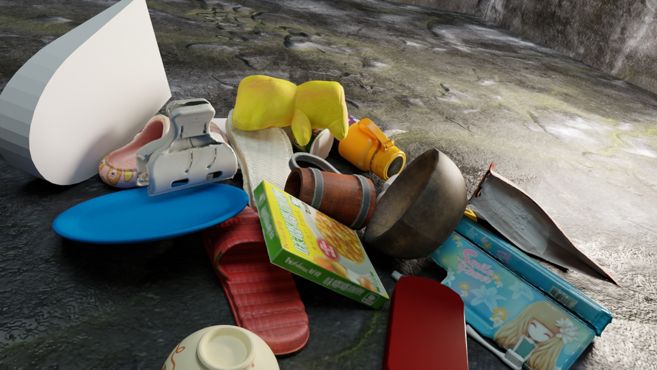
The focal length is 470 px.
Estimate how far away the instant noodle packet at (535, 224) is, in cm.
67.8
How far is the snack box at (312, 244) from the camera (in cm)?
57.5
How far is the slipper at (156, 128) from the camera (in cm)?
69.9
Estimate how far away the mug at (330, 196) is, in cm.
68.3
